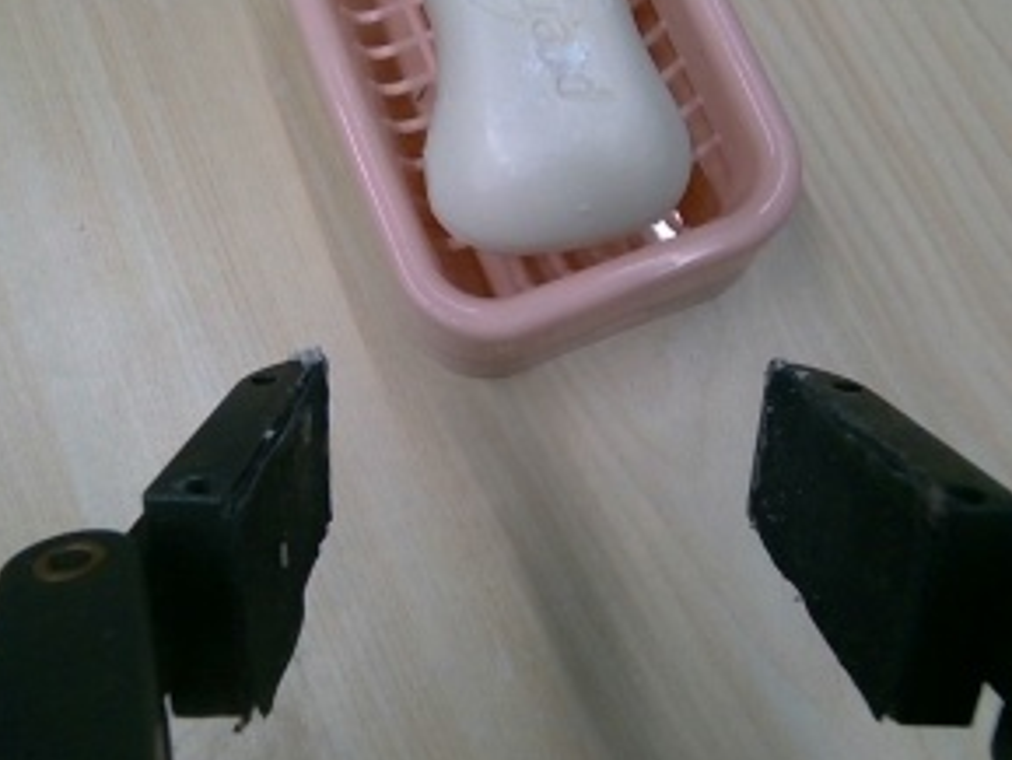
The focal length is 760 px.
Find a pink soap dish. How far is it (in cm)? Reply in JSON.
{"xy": [509, 309], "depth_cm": 14.5}
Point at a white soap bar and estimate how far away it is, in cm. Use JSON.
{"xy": [558, 141], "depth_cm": 13.7}
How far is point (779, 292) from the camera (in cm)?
18.0
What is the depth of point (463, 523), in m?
0.17
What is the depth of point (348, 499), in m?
0.17
